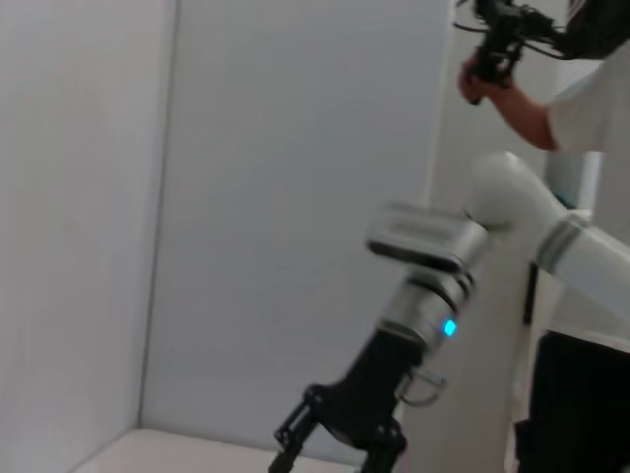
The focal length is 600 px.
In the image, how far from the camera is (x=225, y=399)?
887 mm

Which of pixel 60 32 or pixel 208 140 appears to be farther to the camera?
pixel 208 140

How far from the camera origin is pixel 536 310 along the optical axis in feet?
5.859

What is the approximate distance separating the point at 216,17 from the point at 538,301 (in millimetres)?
1324

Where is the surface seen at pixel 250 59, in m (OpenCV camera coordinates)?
(-0.083, -0.256, 0.858)

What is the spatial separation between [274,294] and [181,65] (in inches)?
14.11

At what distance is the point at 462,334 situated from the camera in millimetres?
1728

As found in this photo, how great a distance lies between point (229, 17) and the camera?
2.824 ft

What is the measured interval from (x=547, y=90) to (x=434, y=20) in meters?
1.184

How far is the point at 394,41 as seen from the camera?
824mm

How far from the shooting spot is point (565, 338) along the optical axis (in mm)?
1051

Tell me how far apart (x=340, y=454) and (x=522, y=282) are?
1120 millimetres

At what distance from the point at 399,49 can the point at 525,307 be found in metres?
1.214

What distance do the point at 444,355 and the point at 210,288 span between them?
3.331ft

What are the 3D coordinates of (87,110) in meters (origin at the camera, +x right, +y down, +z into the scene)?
(-0.250, -0.145, 0.683)

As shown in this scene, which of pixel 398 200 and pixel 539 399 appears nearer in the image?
pixel 398 200

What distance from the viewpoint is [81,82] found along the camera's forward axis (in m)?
0.666

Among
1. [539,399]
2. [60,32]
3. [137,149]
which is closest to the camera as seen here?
[60,32]

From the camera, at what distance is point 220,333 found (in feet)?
2.899

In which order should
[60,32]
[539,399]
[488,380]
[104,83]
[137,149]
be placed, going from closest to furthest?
[60,32]
[104,83]
[137,149]
[539,399]
[488,380]

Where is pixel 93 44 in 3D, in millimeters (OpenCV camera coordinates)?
(-241, -218, 679)

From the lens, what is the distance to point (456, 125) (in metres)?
1.837

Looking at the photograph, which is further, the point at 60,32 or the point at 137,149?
the point at 137,149
